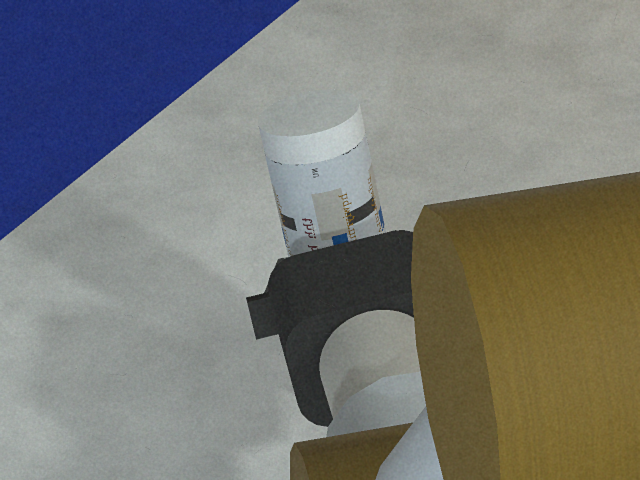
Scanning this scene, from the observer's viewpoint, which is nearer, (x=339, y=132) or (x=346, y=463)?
(x=346, y=463)

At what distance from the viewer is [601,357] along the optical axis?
0.526 m

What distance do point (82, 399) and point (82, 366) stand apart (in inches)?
1.11

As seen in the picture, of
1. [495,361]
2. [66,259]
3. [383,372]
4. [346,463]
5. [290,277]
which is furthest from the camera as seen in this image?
[66,259]

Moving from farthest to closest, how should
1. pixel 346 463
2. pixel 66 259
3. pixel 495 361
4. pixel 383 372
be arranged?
pixel 66 259 → pixel 383 372 → pixel 346 463 → pixel 495 361

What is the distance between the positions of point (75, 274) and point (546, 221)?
2.369 feet

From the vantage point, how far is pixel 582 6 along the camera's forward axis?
1.466 metres

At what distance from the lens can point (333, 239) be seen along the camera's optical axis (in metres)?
1.047

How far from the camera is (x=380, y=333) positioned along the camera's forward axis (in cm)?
94.3

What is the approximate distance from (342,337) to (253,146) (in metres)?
0.404

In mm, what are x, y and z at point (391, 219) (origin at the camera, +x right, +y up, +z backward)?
(42, 12, -1270)

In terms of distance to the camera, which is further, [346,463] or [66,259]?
[66,259]

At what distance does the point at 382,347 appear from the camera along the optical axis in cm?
93.2

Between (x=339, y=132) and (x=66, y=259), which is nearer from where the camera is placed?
(x=339, y=132)

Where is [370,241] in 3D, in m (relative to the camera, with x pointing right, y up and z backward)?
(0.024, -0.001, -1.014)

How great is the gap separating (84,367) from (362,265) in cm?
23.5

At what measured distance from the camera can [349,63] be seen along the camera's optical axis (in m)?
1.418

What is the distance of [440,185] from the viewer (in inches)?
51.06

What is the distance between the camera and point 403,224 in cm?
126.5

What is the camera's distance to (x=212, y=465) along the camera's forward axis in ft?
3.605

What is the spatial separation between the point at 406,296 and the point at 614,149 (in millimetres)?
390

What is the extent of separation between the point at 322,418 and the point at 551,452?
46.3 centimetres

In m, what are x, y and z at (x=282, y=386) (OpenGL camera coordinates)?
(-0.020, -0.077, -1.148)
